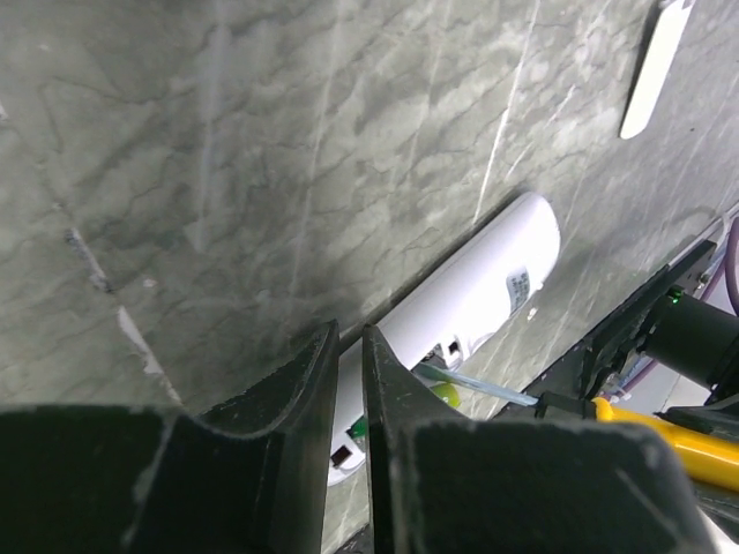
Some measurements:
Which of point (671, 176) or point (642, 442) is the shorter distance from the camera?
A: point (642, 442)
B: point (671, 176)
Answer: A
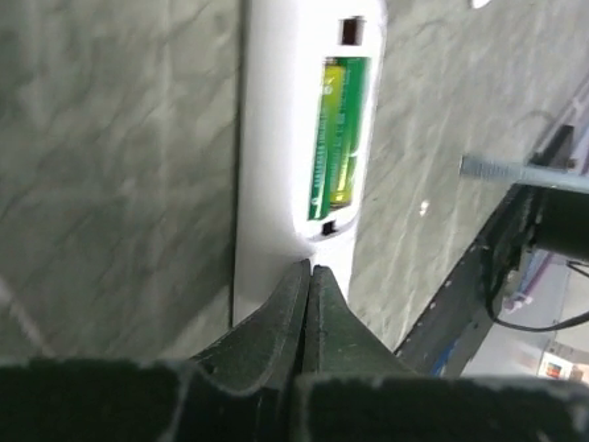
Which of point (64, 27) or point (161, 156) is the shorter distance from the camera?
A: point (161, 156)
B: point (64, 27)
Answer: B
